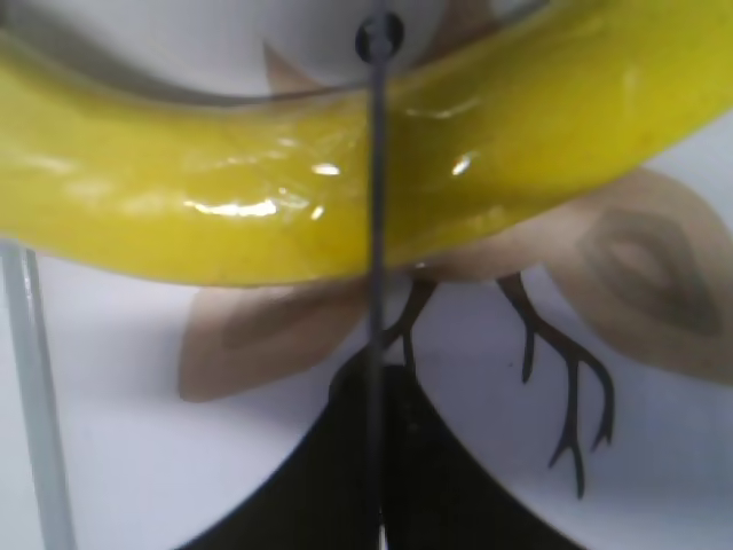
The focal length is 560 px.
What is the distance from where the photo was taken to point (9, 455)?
0.143 metres

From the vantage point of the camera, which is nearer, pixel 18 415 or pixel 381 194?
pixel 381 194

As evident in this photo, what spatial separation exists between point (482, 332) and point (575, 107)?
5.6cm

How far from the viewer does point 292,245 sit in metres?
0.103

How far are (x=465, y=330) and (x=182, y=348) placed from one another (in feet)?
0.219

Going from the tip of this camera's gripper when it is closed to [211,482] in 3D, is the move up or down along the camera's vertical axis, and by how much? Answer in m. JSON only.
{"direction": "down", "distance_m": 0.023}

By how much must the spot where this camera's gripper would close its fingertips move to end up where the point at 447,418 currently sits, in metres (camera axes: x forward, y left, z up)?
(0.015, -0.016, -0.006)

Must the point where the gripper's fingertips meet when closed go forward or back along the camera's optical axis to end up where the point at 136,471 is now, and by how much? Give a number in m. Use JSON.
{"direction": "forward", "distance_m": 0.019}

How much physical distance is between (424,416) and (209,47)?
8.8cm

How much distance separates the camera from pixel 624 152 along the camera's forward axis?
0.101m

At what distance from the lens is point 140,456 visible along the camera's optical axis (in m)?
0.138

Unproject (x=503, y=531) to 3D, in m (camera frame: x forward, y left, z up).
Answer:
(0.063, -0.015, -0.030)

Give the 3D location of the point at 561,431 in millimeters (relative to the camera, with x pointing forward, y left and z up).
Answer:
(136, -46, -42)

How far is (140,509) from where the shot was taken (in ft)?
0.462

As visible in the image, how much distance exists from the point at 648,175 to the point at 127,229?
0.355 ft

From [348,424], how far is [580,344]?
67 millimetres

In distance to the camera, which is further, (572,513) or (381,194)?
(572,513)

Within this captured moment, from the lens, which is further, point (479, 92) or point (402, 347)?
point (402, 347)

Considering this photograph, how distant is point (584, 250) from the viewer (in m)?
0.128

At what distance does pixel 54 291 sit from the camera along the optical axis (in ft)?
0.432

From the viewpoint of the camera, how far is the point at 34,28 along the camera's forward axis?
0.122 meters

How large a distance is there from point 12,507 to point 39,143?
0.103m

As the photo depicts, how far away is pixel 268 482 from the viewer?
0.075 metres

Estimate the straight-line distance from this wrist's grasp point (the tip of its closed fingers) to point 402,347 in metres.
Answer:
0.017

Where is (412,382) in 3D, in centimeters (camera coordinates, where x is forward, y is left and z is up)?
(10.7, -0.8, -2.4)
